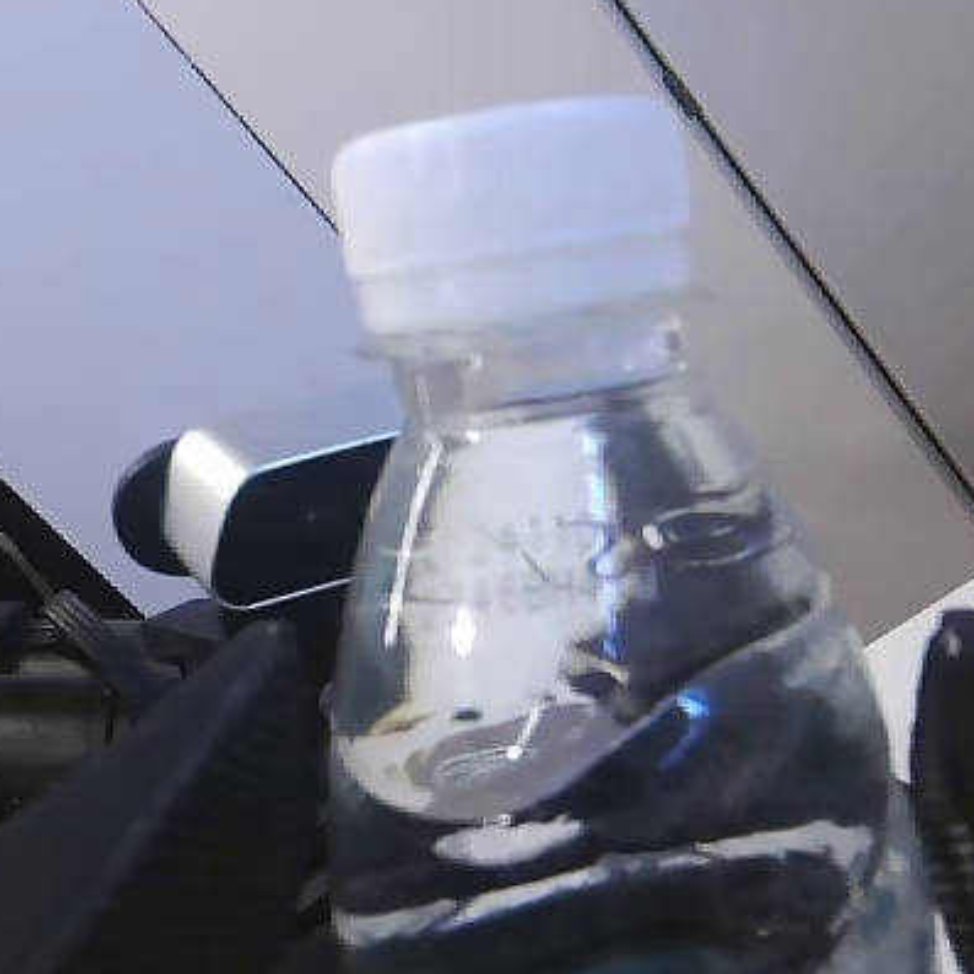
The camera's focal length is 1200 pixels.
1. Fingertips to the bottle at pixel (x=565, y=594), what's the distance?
The gap is 2.4 cm.
